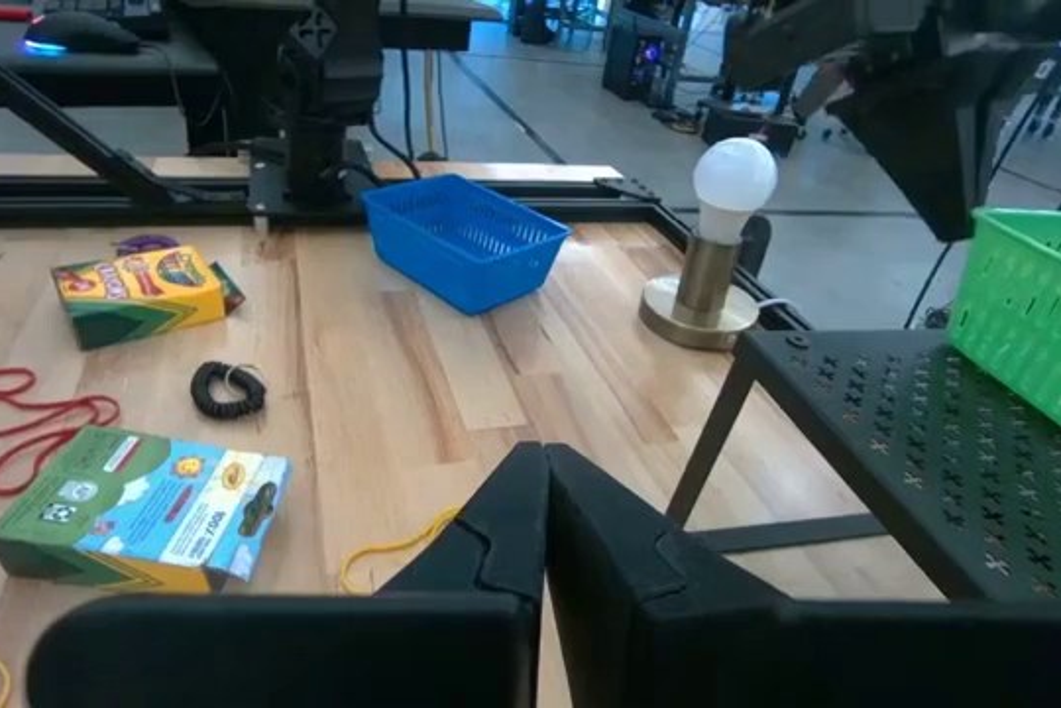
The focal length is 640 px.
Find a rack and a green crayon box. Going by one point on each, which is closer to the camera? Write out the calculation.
Rack: at (910, 463), depth ≈ 20.8 cm
Green crayon box: at (146, 514), depth ≈ 28.9 cm
Compare the depths: 20.8 < 28.9
Answer: rack
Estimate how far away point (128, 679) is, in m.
0.034
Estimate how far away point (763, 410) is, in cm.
45.7
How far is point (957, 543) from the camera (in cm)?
18.1
